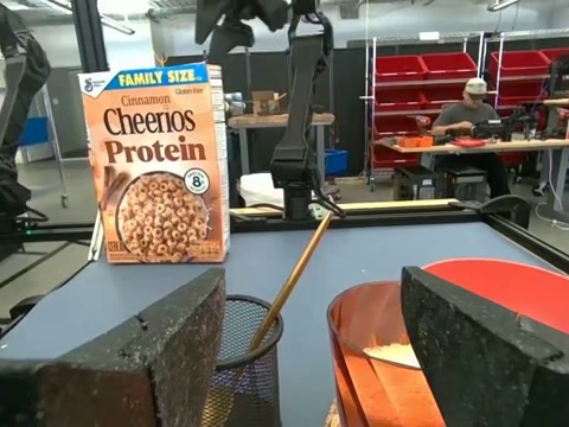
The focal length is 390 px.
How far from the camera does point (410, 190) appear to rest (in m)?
2.941

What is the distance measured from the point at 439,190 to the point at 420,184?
0.503 feet

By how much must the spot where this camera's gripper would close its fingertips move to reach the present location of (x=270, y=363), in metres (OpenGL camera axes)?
(-0.017, -0.084, -0.151)

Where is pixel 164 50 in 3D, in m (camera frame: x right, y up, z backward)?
(-1.562, 2.113, -4.891)

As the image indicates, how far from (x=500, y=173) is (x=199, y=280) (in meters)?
3.568

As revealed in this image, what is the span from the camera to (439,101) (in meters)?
4.147

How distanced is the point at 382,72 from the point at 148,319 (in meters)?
4.513

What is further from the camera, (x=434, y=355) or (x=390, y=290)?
(x=390, y=290)

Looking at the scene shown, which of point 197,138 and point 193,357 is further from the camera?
point 197,138

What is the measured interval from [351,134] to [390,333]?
4.210 metres

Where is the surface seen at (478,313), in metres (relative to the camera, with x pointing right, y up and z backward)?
(0.038, -0.019, -0.075)

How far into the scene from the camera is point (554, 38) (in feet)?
14.241

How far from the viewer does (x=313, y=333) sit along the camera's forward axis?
434mm

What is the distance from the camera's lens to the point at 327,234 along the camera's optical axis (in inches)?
28.66

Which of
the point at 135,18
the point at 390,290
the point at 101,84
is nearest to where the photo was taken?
the point at 390,290

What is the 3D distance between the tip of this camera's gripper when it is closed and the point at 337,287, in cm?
43.0

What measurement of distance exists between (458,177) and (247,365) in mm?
2908

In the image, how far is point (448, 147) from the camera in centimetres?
286.6

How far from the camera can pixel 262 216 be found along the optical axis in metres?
0.812

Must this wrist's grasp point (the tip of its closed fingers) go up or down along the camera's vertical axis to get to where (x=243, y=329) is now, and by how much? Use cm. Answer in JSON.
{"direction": "down", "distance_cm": 7.1}

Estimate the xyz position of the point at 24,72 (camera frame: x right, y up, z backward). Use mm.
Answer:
(-513, 277, -732)

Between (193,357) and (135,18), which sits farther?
(135,18)

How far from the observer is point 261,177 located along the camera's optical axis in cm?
248.1

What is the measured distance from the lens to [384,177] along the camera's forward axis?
14.563 feet

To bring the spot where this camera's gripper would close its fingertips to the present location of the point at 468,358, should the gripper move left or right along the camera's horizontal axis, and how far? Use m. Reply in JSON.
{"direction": "right", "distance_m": 0.028}

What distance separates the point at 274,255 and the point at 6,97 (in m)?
0.620

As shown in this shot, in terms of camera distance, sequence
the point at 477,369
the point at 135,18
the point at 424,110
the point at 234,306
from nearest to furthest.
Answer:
1. the point at 477,369
2. the point at 234,306
3. the point at 424,110
4. the point at 135,18
